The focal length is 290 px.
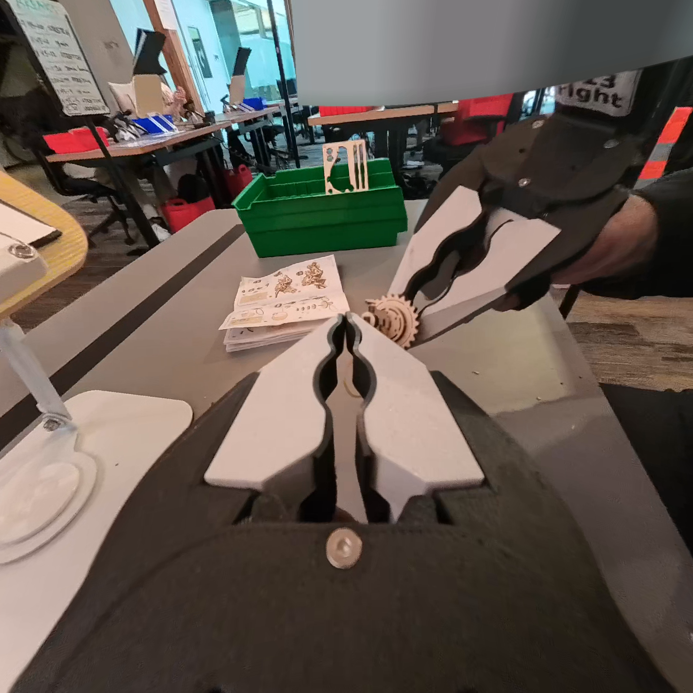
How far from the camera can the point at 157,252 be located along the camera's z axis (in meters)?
0.637

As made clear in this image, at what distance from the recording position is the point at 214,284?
1.642 feet

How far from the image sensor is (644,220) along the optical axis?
189 mm

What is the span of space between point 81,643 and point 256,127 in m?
3.984

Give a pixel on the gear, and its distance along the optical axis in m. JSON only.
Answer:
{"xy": [393, 318], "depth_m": 0.157}

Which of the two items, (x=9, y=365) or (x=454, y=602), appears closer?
(x=454, y=602)

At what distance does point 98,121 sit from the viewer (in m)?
2.281

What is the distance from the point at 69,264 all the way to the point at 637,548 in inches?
17.67

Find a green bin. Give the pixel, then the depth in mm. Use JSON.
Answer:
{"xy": [322, 217], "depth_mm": 498}

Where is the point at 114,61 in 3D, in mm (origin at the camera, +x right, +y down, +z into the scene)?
(-3871, -4756, 4846)

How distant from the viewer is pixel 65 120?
2.148 metres

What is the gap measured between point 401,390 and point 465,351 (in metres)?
0.268

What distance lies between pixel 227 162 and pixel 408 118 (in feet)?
10.045

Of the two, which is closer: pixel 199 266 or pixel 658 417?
pixel 658 417

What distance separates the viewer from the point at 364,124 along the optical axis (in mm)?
1533

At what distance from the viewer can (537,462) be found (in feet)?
0.760

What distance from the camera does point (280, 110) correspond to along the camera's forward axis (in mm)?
3714

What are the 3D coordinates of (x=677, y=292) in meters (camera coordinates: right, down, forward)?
(0.258, -0.042, 0.227)

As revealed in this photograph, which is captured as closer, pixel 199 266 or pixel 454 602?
pixel 454 602
